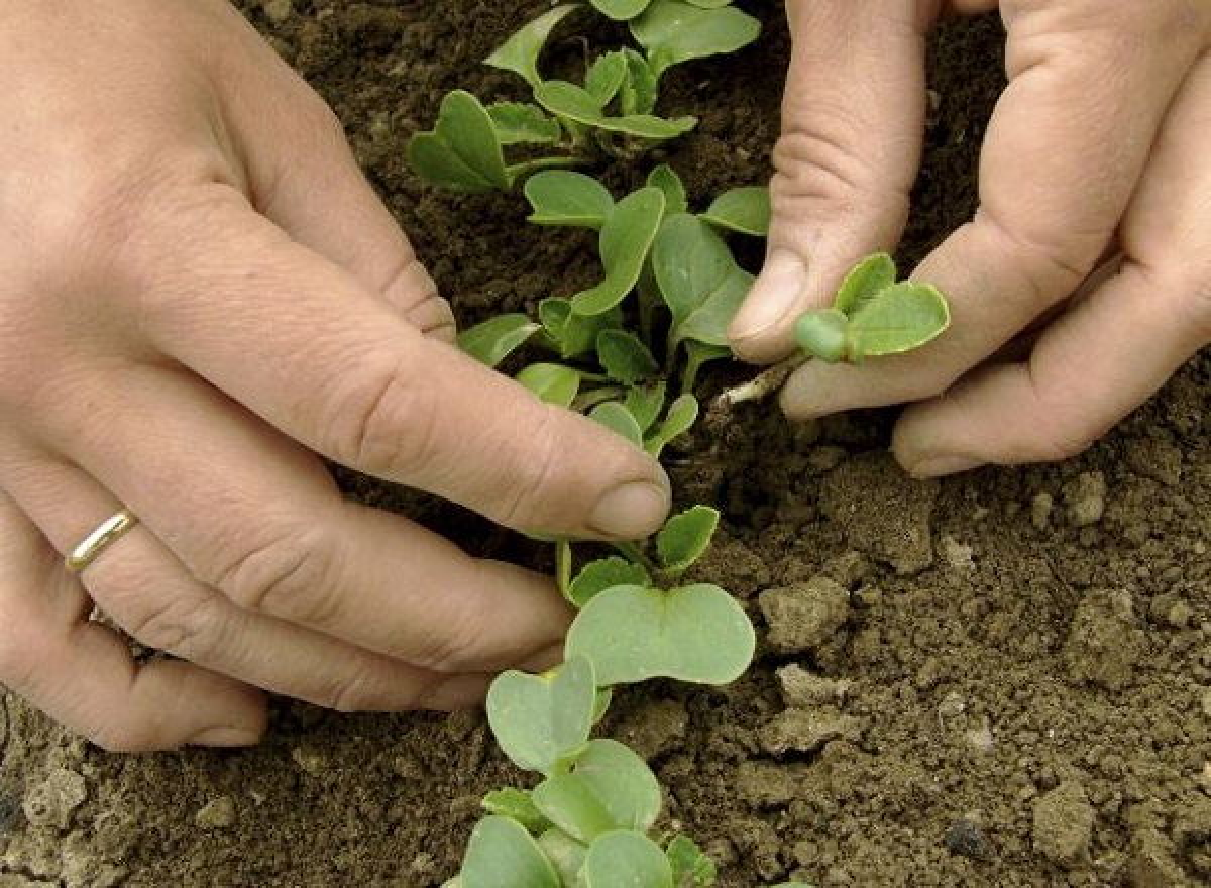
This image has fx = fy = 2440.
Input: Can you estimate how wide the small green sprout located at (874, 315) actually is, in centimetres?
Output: About 1.3cm.
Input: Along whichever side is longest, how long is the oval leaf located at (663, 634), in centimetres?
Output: About 2.7cm, I think.
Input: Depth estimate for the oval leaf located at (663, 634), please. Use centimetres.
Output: 35.1cm or so.
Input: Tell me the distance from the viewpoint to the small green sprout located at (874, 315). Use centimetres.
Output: Looks like 34.7cm.
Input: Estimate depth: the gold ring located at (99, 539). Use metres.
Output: Its depth is about 0.370m.
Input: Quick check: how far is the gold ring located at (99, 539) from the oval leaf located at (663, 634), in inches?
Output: They're about 3.5in apart.
